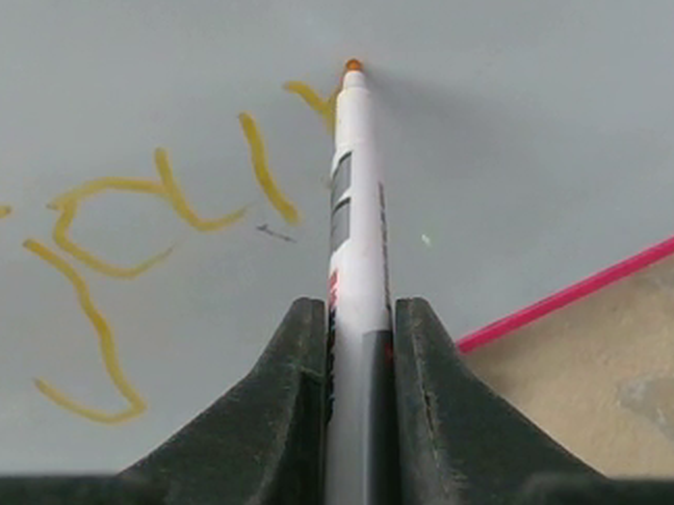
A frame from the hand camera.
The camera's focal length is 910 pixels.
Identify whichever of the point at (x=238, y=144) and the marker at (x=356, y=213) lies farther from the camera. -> point at (x=238, y=144)
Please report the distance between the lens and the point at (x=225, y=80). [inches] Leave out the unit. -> 7.7
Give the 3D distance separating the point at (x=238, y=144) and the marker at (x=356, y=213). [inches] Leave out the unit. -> 2.4
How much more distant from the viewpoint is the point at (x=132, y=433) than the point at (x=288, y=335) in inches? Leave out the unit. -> 5.1
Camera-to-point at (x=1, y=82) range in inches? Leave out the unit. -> 7.3
